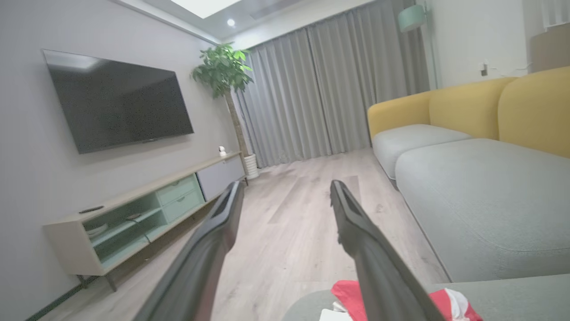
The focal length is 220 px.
[request] Which is nearer in depth, the sofa seen at <481, 196> or the long cabinet seen at <147, 209>?
A: the long cabinet
B: the sofa
[reply] B
[request] Out of the garment seen at <345, 294> and the wood floor seen at <289, 223>, which is closer in?
A: the wood floor
B: the garment
[reply] B
[request] What's the distance to the plant seen at <222, 68> from the camera position?
A: 1.4 m
B: 5.7 m
C: 0.7 m
D: 2.9 m
[reply] D
[request] the depth at the TV seen at <120, 103>?
A: 3.9 m
B: 1.8 m
C: 2.7 m
[reply] B
[request] Give me the range from the camera to pixel <260, 148>.
A: 4.1 m
B: 2.4 m
[reply] A
